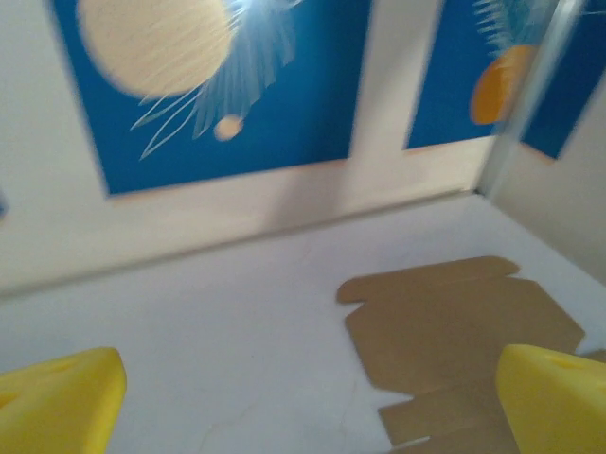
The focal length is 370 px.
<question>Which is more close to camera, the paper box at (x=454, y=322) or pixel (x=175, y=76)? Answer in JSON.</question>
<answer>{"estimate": "pixel (x=175, y=76)"}</answer>
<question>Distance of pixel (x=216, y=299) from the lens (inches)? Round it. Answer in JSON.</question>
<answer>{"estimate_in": 23}</answer>
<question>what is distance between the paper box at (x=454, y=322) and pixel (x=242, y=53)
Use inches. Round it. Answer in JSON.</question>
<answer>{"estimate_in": 20}</answer>
